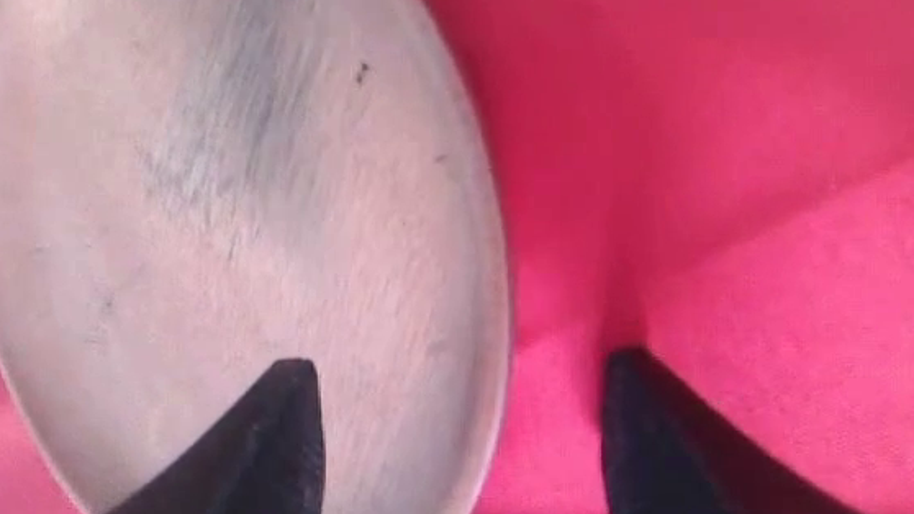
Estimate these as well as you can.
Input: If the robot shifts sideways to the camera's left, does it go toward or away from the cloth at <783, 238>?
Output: away from
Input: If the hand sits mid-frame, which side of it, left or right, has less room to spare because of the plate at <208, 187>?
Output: left
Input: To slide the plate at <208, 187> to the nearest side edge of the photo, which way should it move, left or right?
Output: left
